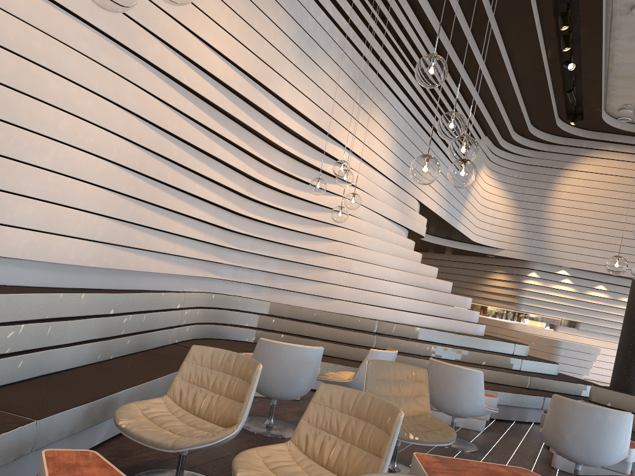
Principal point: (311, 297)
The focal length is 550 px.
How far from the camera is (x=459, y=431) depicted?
5711mm

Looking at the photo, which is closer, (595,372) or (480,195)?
(480,195)

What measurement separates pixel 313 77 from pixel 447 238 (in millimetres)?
8995

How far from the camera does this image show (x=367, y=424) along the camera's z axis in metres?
2.72

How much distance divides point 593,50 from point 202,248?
7892 millimetres

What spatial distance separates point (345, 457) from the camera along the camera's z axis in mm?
2695

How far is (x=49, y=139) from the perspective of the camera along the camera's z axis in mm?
3245

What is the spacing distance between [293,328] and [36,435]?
4254 millimetres

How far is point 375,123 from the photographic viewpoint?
7.03 meters

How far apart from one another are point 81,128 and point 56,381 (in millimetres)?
1556

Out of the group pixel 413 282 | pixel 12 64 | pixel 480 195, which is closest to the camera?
pixel 12 64

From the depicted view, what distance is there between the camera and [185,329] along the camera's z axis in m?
5.70

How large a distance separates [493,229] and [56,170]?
12.0 m

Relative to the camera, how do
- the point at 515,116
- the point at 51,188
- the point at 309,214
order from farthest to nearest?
the point at 515,116, the point at 309,214, the point at 51,188

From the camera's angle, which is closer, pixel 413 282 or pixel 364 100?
pixel 364 100

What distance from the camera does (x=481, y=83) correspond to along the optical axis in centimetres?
1012

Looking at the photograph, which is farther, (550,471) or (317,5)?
(317,5)

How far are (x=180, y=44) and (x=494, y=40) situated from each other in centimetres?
668

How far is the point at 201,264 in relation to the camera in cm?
565

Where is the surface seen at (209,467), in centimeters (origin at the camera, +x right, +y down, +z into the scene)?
(-64, 107, 344)

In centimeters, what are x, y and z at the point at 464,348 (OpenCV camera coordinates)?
(210, 70, 750)

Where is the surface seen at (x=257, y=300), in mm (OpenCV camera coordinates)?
(-653, 46, 6675)

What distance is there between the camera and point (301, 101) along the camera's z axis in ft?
17.7
